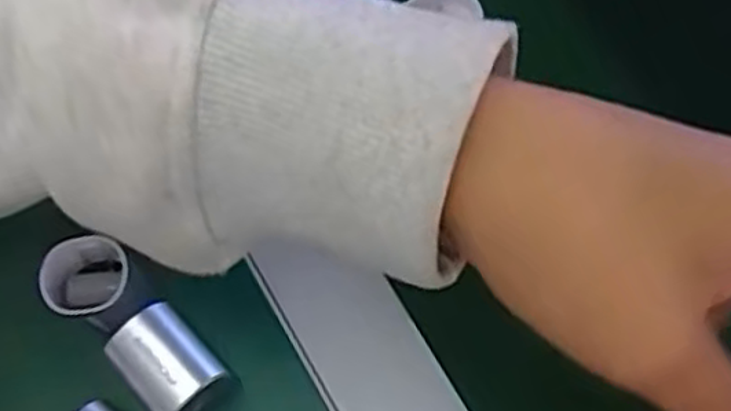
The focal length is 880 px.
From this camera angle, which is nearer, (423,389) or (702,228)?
(702,228)

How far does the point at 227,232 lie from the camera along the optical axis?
0.228 m

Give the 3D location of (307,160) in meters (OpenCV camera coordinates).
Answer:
(-0.013, -0.010, 0.194)

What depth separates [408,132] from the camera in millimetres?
184

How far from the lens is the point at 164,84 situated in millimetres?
190

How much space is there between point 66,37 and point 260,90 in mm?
42

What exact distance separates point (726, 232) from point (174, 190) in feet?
0.394

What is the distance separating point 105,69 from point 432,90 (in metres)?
0.069

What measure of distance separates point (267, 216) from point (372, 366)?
13.0 centimetres

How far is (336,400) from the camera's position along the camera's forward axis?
1.051 ft

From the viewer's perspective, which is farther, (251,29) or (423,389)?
(423,389)

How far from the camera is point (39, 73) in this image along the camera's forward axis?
19.1cm

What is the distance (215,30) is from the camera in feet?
0.639

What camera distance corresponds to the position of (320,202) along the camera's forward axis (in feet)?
0.659

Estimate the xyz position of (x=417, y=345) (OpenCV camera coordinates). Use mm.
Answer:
(20, 54, 336)

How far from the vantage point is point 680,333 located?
18.4 centimetres

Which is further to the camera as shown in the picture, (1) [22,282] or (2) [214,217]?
(1) [22,282]

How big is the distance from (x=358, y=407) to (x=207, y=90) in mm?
166

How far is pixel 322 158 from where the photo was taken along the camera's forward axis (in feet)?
0.632

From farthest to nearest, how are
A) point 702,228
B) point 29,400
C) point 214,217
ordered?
point 29,400 → point 214,217 → point 702,228

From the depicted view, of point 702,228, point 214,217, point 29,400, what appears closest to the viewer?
point 702,228

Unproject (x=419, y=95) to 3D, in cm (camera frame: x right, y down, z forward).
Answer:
(1.1, -2.3, 18.6)

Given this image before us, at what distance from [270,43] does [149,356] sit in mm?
147
